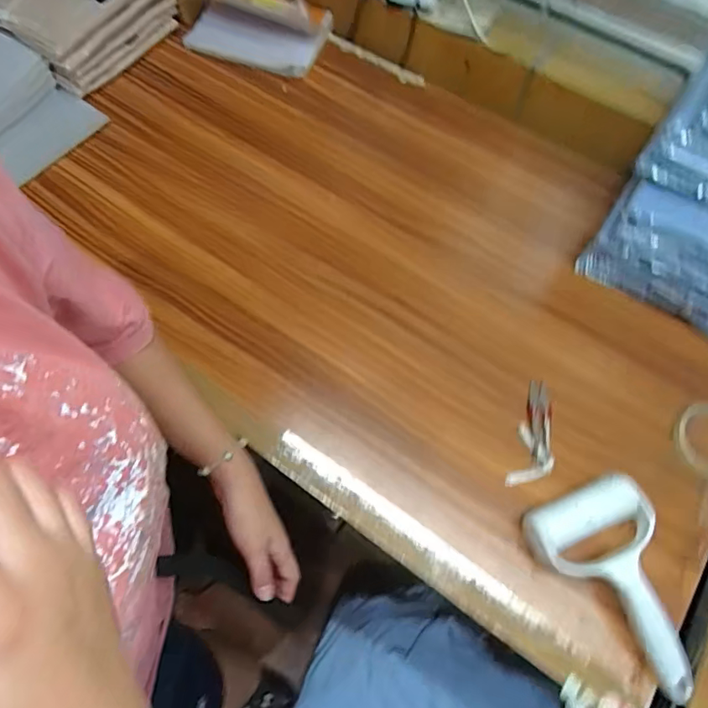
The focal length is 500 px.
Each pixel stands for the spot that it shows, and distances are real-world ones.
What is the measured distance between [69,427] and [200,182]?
55.7 centimetres

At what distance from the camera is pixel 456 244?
2.250ft

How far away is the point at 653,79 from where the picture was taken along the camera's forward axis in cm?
69.2

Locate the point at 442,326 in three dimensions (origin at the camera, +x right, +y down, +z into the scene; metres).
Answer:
(0.108, -0.033, 0.620)

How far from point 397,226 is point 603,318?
286 millimetres

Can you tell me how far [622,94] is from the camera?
71.1 centimetres

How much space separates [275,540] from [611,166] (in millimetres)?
670

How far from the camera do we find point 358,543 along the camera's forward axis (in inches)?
49.86

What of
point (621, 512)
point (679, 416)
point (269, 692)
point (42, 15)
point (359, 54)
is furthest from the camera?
point (269, 692)

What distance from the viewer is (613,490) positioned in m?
0.492

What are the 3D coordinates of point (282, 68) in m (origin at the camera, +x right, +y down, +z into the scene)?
(-0.116, -0.454, 0.806)

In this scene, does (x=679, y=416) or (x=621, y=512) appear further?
(x=679, y=416)

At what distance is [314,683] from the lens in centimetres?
77.8

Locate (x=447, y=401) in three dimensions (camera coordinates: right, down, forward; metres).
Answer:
(0.107, 0.056, 0.579)

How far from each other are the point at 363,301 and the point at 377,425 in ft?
0.528

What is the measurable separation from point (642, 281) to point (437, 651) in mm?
603

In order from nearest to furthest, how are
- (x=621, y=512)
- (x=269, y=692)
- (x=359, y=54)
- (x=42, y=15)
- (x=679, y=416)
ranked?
(x=621, y=512)
(x=679, y=416)
(x=42, y=15)
(x=359, y=54)
(x=269, y=692)

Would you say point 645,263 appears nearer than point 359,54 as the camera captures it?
Yes

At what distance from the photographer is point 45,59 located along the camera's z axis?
71.3 cm

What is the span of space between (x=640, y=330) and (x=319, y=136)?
20.01 inches

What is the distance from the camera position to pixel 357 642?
79.7 centimetres

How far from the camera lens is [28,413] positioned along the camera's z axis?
0.667 feet

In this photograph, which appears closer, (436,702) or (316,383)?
(316,383)
